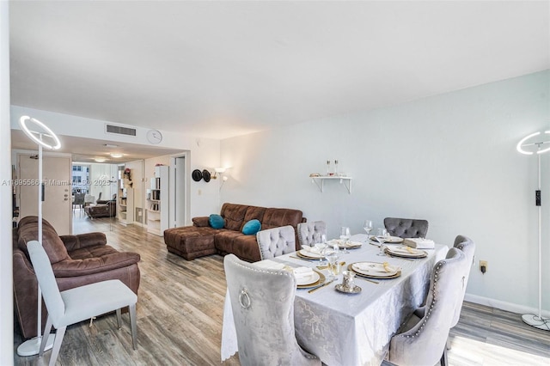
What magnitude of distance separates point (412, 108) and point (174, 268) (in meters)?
4.32

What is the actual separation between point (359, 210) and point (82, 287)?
3.49 metres

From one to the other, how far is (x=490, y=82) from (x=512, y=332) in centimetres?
261

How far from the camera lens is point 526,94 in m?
2.73

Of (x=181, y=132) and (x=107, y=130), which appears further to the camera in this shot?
(x=181, y=132)

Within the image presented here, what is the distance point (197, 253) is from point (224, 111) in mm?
2591

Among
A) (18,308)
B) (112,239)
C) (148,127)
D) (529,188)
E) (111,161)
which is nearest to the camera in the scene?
(18,308)

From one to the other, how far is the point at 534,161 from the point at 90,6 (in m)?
4.19

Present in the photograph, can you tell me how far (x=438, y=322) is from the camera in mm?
1440

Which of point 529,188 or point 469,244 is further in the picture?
point 529,188

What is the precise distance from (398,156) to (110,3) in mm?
3495

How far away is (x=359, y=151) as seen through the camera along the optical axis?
3.99m

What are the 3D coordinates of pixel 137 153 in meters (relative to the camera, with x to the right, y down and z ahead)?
(-3.46, -0.75, 6.46)

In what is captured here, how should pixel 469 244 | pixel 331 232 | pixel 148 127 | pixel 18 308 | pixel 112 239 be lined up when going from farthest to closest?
pixel 112 239 → pixel 148 127 → pixel 331 232 → pixel 18 308 → pixel 469 244

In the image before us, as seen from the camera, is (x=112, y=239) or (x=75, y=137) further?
(x=112, y=239)

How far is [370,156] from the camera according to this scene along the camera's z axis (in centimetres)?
387

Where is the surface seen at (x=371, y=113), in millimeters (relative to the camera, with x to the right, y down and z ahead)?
(1459, -1044, 3861)

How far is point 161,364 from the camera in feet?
6.49

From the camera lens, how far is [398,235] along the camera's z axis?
10.3 feet

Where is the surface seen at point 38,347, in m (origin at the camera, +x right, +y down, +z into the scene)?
(-1.96, 1.36, 2.12)

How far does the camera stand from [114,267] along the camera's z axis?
257 centimetres

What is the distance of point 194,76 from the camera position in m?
2.77

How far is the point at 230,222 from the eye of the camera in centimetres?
554
